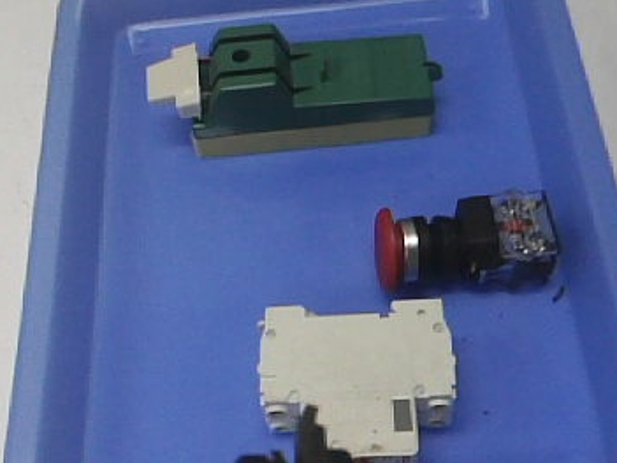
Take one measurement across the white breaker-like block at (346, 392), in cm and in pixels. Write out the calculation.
Real span ≈ 7.6 cm
Edges: (260, 397), (455, 387)
Span in pixels = sqrt((455 - 260)^2 + (397 - 387)^2) = 195 px
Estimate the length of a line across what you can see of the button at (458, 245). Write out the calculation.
Real span ≈ 7.8 cm
Edges: (375, 256), (556, 233)
Span in pixels = sqrt((556 - 375)^2 + (256 - 233)^2) = 182 px
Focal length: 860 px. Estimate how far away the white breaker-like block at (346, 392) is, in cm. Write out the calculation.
Distance = focal length * real span / span in pixels = 860 * 7.6 / 195 = 33.5 cm
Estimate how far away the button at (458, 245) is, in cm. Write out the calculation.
Distance = focal length * real span / span in pixels = 860 * 7.8 / 182 = 36.9 cm
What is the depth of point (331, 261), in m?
0.41
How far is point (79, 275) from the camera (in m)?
0.40
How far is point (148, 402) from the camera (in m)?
0.38
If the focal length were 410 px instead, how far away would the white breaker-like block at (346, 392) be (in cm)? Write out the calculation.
Distance = focal length * real span / span in pixels = 410 * 7.6 / 195 = 16.0 cm
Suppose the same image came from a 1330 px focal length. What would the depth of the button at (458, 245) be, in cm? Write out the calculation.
Distance = focal length * real span / span in pixels = 1330 * 7.8 / 182 = 57.0 cm
